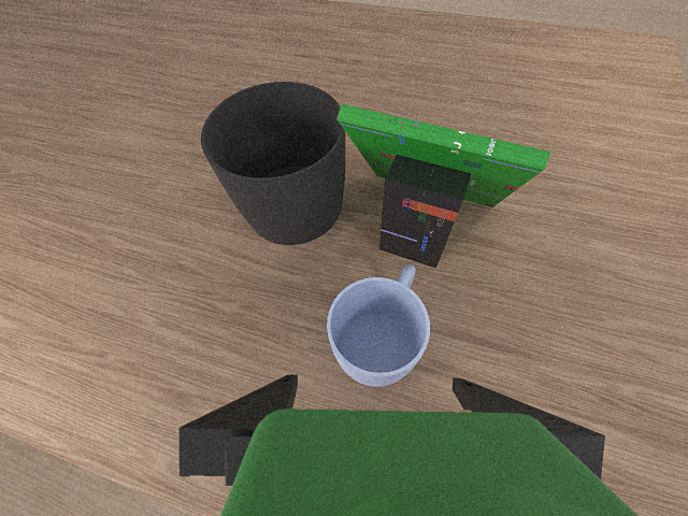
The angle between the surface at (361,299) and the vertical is 3°.
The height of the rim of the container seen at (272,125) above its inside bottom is 4.3 inches.
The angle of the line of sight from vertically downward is 30°.
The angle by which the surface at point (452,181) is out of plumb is 90°.
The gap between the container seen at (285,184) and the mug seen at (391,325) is 3.7 inches.
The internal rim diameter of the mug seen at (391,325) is 2.9 inches.
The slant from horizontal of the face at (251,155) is 85°.
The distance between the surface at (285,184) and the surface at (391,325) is 6.6 inches.
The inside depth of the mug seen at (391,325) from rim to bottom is 2.7 inches.
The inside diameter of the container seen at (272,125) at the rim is 5.1 inches.
